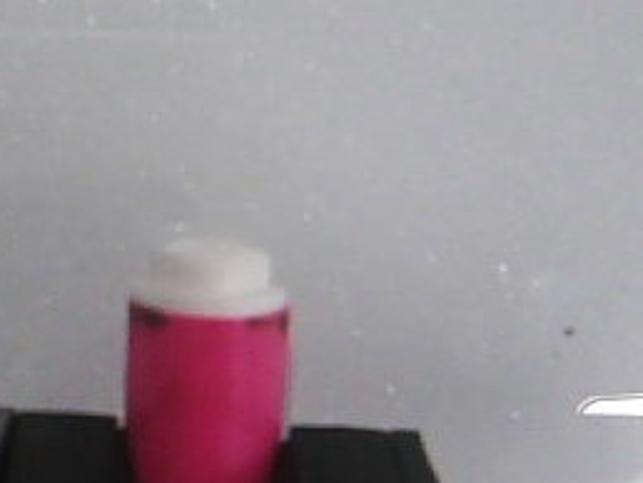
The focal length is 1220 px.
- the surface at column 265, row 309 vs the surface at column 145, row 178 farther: surface at column 145, row 178
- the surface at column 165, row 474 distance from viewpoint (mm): 105
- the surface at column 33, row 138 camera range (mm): 122
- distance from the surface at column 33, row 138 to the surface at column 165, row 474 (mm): 39
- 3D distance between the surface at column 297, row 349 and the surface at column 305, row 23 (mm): 34
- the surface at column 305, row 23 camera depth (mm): 124
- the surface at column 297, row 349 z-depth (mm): 127
